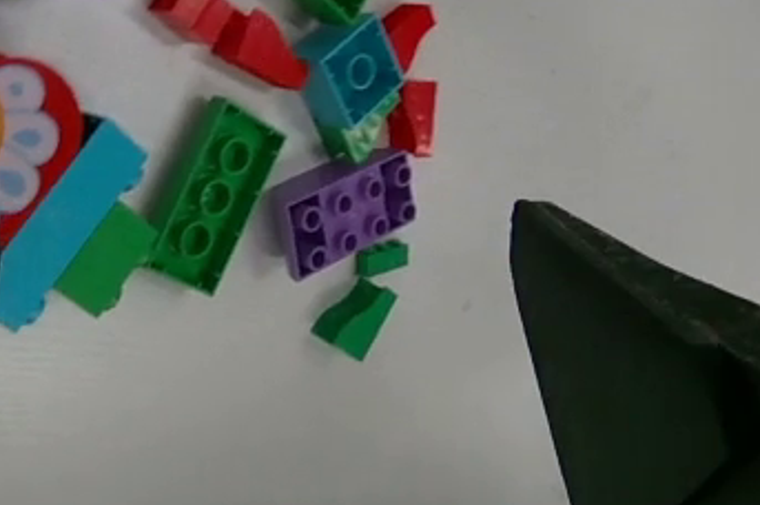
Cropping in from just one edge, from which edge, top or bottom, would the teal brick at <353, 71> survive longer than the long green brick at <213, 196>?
bottom
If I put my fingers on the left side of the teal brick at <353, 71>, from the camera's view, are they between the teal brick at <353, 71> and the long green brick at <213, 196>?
yes
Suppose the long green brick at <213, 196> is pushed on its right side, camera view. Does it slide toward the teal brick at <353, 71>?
no
